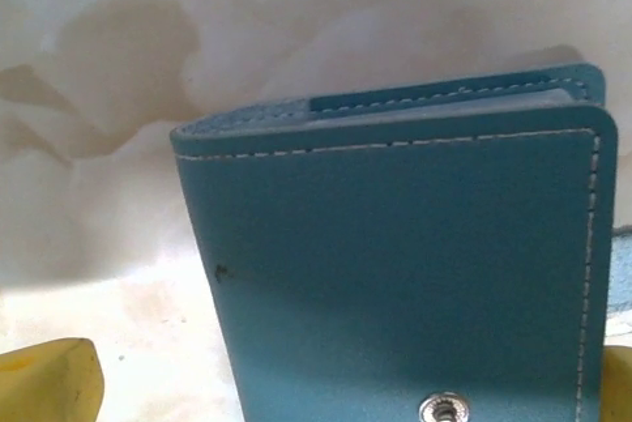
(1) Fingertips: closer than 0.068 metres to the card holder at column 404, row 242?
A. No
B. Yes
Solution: B
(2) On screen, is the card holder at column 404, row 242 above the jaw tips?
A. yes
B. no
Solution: A
